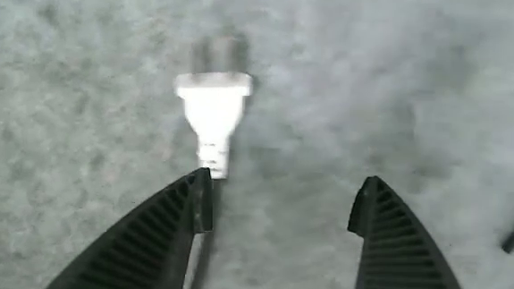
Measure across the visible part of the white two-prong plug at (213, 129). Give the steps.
Actual size ~ 4.1 cm
Opposite edges: (213, 72), (213, 178)
Apparent size = 178 - 72 = 106 px
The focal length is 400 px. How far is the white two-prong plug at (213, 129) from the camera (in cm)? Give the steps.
Distance from the camera = focal length * actual size / apparent size = 400 * 4.1 / 106 = 15.5 cm
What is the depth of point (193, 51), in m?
0.138
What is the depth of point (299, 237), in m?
0.172
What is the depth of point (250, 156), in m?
0.155
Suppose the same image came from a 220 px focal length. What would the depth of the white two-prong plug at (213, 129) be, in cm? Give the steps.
Distance from the camera = focal length * actual size / apparent size = 220 * 4.1 / 106 = 8.5 cm
